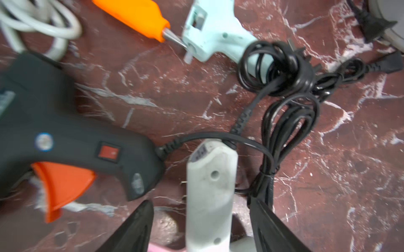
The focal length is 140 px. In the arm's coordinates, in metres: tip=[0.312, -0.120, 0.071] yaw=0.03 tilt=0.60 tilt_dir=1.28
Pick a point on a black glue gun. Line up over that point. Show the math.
Black glue gun: at (65, 139)
Where the gripper would land: (202, 205)
Offset right in the picture ≈ -0.092 m
Offset up in the picture ≈ 0.042 m
Picture right, in the arm's axes = (cos(yaw), sin(yaw)) = (cos(0.03), sin(0.03)) = (1.000, 0.030)
Picture up, in the arm's axes = (-sin(yaw), cos(yaw)) = (-0.030, 1.000)
Move = offset right × picture right + offset up × picture up = -0.092 × (1.000, 0.030) + 0.042 × (-0.030, 1.000) = (-0.093, 0.039) m
Goal = tip + move = (0.312, -0.120) + (-0.093, 0.039) = (0.219, -0.081) m
Distance to move = √((-0.093)² + 0.039²) = 0.101 m
Lined up to begin with (within 0.02 m)? 0.101 ≥ 0.02, so no
